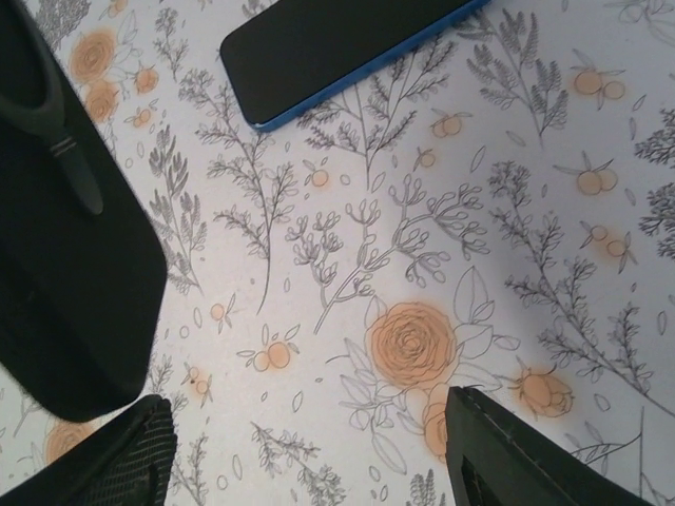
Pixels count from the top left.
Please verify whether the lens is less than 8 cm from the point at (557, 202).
nope
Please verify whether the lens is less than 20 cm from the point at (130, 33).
nope
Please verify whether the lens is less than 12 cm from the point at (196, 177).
nope
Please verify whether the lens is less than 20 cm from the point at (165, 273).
yep
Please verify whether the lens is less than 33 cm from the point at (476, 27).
yep
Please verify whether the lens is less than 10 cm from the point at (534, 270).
nope
